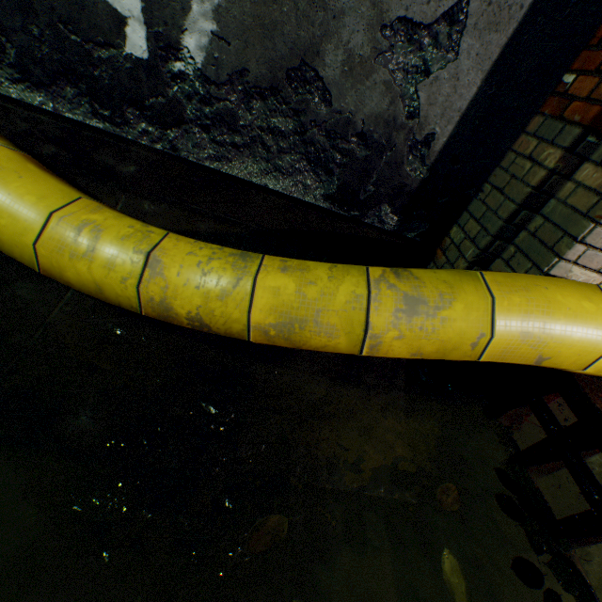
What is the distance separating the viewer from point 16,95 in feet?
5.38

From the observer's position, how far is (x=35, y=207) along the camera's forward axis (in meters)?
1.22

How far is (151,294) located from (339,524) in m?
1.27

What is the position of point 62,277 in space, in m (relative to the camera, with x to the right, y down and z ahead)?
(-1.02, -0.10, 1.29)

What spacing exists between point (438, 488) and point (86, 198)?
2011 mm

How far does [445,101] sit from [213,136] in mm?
1295

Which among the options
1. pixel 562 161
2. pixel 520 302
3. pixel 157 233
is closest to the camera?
pixel 520 302

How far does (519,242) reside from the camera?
1.66 meters

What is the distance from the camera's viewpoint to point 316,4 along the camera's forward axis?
4.52 ft

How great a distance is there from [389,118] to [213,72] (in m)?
0.96

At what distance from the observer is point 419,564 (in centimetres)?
131

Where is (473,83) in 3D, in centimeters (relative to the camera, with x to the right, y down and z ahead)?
(89, -112, 155)

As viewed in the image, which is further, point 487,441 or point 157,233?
point 487,441

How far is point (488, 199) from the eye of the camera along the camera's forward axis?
5.74 ft

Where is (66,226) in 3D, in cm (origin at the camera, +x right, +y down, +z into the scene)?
(-96, -30, 123)

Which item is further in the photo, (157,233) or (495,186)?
(495,186)

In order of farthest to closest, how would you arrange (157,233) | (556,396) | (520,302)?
1. (556,396)
2. (157,233)
3. (520,302)

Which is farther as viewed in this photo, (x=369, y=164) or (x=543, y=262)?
(x=369, y=164)

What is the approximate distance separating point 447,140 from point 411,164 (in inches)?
8.5

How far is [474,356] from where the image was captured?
125 cm

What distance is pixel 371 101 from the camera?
1.62 metres

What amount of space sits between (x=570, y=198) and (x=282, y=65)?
1.56 m

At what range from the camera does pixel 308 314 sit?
3.92 feet
